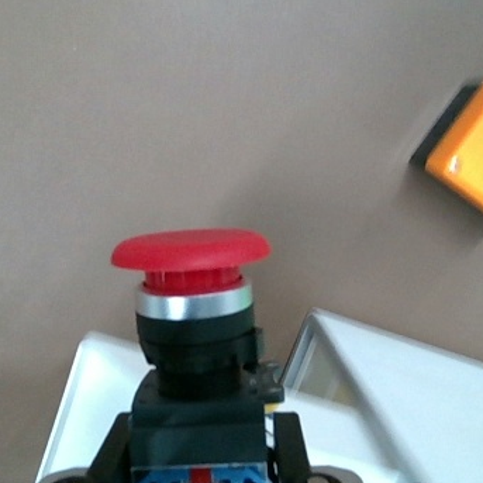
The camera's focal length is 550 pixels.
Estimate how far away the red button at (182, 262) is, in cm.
13.9
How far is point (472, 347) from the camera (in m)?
0.46
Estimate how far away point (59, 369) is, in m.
0.44
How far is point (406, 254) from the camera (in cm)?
43.3
